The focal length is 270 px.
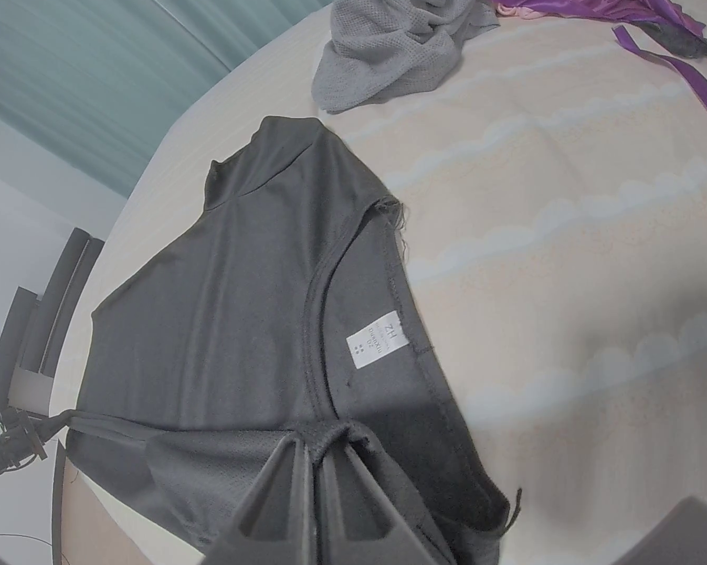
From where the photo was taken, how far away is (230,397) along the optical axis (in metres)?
0.169

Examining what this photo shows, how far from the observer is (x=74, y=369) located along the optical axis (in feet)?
1.387

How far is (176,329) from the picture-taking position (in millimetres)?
234

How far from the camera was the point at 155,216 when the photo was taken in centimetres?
46.9

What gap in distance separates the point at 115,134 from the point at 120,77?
19.52 inches

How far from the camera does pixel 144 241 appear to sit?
1.449 feet

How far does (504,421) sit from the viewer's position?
10.5 centimetres

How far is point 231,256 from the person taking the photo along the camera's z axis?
0.242 metres

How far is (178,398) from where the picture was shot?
7.47 inches

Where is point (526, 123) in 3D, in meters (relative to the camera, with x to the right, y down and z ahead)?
(0.123, -0.109, 0.160)

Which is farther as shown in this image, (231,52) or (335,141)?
(231,52)

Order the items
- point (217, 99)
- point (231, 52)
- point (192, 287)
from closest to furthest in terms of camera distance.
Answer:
point (192, 287) → point (217, 99) → point (231, 52)

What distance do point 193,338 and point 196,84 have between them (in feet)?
5.593

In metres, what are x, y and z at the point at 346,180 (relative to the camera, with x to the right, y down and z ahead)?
(-0.004, -0.079, 0.207)

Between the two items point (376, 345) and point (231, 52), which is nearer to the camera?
point (376, 345)

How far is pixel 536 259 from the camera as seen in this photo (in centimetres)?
12.7

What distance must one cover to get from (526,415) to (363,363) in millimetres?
83

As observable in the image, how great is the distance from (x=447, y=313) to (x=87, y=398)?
525mm

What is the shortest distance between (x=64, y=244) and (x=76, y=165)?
2.348ft

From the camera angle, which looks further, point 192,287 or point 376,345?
point 192,287

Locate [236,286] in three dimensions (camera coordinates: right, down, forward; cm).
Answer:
(-9.9, 0.3, 21.9)

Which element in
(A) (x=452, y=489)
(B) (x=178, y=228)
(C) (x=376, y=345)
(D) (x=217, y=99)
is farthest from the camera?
(D) (x=217, y=99)

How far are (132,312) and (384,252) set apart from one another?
1.178ft
